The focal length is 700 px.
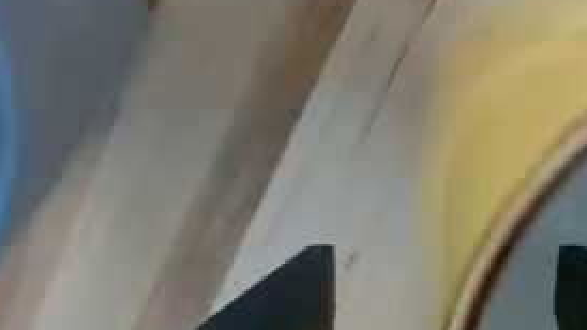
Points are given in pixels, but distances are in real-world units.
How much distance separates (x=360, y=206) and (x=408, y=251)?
0.064 feet

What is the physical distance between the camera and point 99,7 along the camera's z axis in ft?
0.419

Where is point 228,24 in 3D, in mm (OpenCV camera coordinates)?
(-16, -36, 179)

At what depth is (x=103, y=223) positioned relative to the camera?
200mm

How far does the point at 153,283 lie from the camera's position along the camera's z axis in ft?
0.674

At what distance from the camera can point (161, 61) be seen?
184 mm

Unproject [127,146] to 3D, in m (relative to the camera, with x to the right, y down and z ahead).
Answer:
(-0.043, -0.005, 0.192)

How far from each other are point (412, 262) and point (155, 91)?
85mm

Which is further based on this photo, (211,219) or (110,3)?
(211,219)

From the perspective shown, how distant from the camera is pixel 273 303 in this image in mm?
84

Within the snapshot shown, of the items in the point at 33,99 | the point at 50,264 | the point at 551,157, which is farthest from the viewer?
the point at 50,264

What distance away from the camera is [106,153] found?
0.193 meters

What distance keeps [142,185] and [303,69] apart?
0.054 meters

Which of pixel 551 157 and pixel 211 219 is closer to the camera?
pixel 551 157

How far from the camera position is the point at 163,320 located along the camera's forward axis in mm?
209

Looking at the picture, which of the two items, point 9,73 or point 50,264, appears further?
point 50,264

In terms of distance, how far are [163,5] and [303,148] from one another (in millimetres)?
51

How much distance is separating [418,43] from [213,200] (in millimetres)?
70

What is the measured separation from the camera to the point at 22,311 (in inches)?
8.30

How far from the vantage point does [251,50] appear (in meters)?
0.181

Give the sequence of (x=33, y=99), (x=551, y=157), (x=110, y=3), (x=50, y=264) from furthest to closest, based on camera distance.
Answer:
(x=50, y=264) > (x=110, y=3) > (x=33, y=99) > (x=551, y=157)

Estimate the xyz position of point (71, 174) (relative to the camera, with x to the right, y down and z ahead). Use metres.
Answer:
(-0.058, 0.003, 0.195)

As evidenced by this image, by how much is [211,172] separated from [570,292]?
11.7 cm
